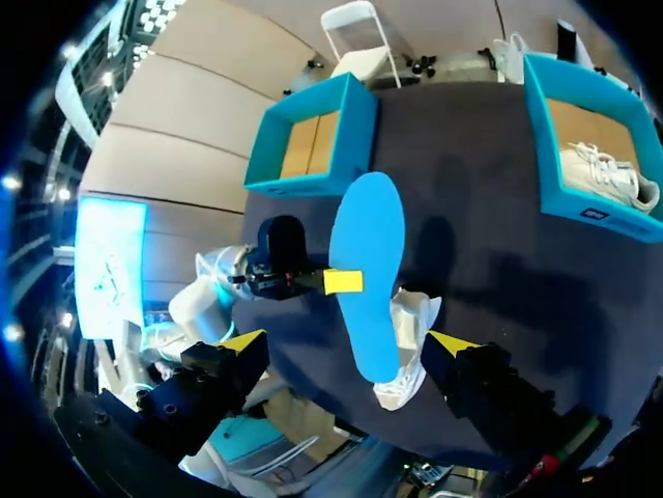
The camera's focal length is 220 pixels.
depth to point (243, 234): 33.6 inches
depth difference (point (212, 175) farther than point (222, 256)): 51.6 inches
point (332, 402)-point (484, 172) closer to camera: Point (484, 172)
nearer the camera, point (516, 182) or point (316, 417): Point (516, 182)
